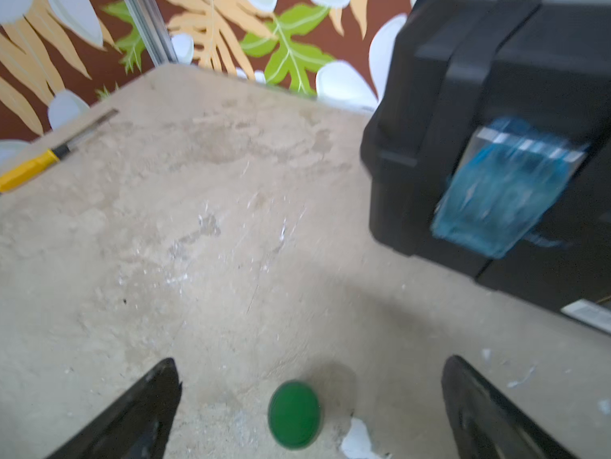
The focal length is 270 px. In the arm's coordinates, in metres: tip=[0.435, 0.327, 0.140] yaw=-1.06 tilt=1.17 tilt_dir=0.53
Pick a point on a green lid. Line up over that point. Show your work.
Green lid: at (293, 408)
Where the gripper would land: (320, 410)
Offset right in the picture ≈ -0.016 m
Offset up in the picture ≈ 0.001 m
Picture right, in the arm's axes = (cos(yaw), sin(yaw)) = (cos(-1.06), sin(-1.06)) = (0.489, -0.872)
Picture up, in the arm's axes = (-sin(yaw), cos(yaw)) = (0.872, 0.489)
Move = offset right × picture right + offset up × picture up = -0.016 × (0.489, -0.872) + 0.001 × (0.872, 0.489) = (-0.007, 0.014) m
Goal = tip + move = (0.435, 0.327) + (-0.007, 0.014) = (0.428, 0.341) m
Length of the move = √((-0.007)² + 0.014²) = 0.016 m
Lined up before moving (within 0.02 m)? 0.016 < 0.02, so yes
